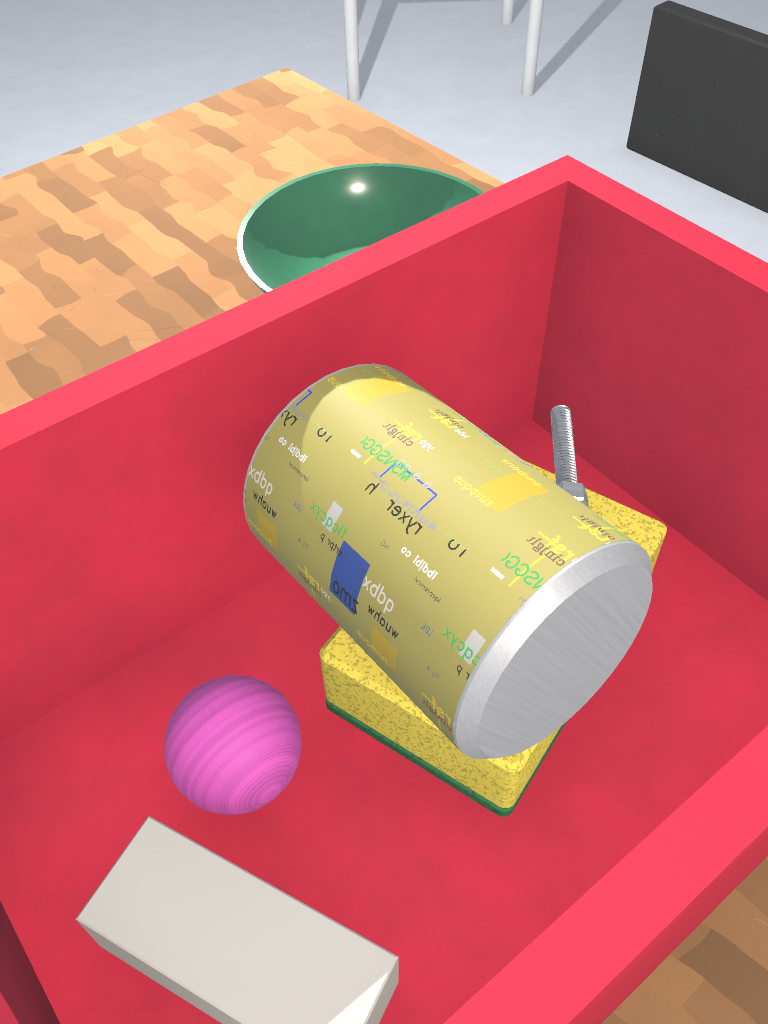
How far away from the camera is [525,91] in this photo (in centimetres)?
196.6

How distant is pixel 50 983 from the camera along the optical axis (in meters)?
0.262

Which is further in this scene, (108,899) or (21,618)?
(21,618)

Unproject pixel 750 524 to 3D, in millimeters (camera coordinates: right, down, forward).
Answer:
(134, 5, 332)

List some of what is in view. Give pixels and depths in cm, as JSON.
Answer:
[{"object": "block", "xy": [233, 938], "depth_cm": 24.3}, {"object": "bolt", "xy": [565, 453], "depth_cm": 33.1}]

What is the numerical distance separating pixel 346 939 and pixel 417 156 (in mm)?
472

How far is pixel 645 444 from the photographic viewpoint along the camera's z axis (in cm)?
35.7

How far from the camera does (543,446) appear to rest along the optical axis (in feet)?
1.309

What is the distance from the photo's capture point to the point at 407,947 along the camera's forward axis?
267mm

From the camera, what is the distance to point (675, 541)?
14.31 inches

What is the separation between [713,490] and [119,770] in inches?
9.26

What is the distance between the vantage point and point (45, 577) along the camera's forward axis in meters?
0.277

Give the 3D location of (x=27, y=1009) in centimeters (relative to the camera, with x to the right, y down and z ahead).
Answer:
(-8.9, 12.4, 22.6)

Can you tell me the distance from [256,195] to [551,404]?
0.255m

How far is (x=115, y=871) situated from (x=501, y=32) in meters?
2.339

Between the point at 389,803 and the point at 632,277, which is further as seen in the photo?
the point at 632,277

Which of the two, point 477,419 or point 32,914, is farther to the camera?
point 477,419

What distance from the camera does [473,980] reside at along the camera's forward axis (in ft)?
0.856
